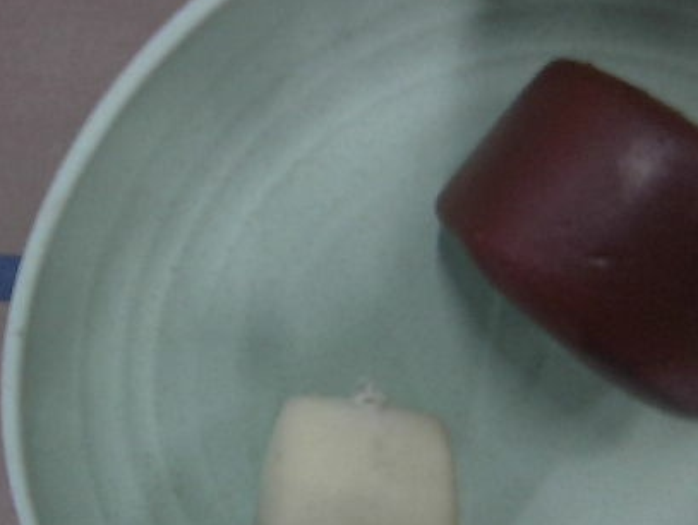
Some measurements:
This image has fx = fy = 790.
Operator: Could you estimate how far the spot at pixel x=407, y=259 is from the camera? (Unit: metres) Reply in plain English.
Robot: Along the camera's viewing axis, the spot at pixel x=407, y=259 is 0.152 m out.
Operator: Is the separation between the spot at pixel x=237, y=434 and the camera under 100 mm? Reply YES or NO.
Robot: NO
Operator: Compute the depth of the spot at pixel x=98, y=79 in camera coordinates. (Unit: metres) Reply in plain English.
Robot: The distance between the lens and the spot at pixel x=98, y=79 is 0.142 m.
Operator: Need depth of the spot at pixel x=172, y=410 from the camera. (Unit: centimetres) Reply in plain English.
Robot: In this image, the depth of the spot at pixel x=172, y=410 is roughly 15.7 cm.
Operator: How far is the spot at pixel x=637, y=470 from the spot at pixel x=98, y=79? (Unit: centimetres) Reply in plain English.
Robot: A straight line from the spot at pixel x=637, y=470 to the spot at pixel x=98, y=79 would be 13.3 cm long.
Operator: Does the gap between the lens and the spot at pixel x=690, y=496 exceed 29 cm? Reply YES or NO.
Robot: NO
